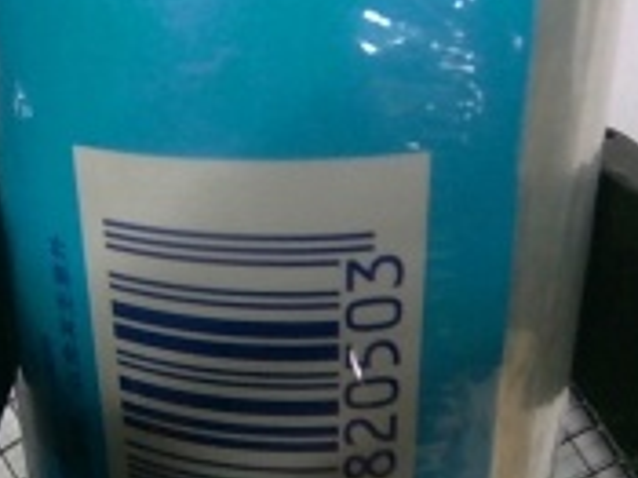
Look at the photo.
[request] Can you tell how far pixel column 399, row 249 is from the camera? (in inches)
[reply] 2.7in
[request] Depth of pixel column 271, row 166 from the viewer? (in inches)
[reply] 2.5in
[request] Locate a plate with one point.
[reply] I don't see the plate anywhere in the frame.
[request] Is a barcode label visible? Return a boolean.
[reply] true
